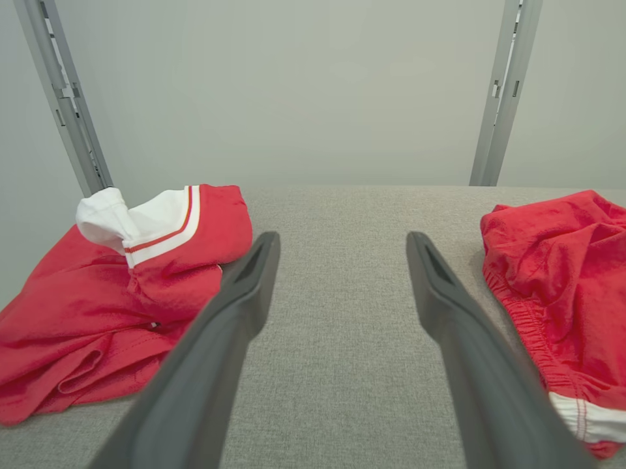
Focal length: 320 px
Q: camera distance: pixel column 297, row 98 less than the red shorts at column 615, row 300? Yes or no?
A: No
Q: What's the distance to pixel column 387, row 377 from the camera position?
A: Around 22.8 cm
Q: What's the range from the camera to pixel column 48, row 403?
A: Around 22.1 cm
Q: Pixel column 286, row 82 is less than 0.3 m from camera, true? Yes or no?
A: No
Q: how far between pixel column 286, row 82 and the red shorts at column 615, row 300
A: Around 70.6 cm
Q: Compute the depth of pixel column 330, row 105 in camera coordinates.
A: Around 74.1 cm
